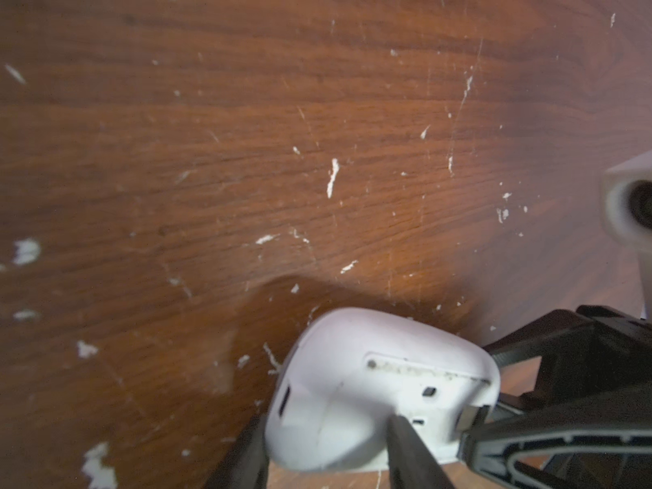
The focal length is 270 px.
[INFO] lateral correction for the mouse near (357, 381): 0.4 in right
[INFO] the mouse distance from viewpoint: 3.5 in
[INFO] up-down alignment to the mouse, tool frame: 0.6 in up
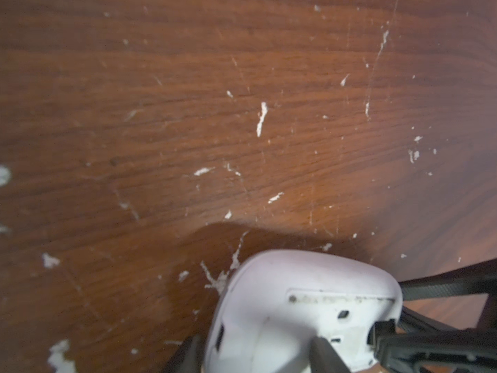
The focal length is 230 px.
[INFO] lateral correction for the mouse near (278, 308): 0.4 in right
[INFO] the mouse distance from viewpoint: 3.5 in
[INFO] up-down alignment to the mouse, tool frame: 0.6 in up
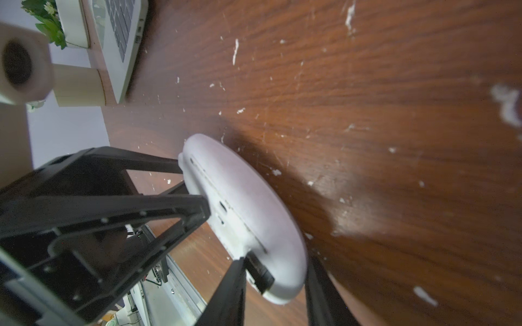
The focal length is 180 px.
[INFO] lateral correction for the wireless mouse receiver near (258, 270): 0.2 in left
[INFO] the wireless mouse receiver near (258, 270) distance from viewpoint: 3.5 in
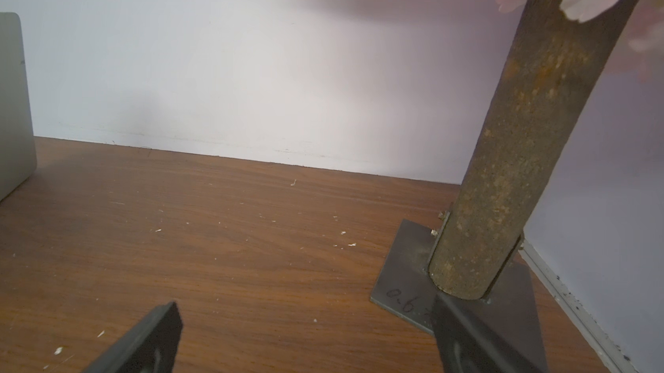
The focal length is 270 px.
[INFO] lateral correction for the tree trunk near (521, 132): 6.6 in right
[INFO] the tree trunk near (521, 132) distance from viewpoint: 7.9 in
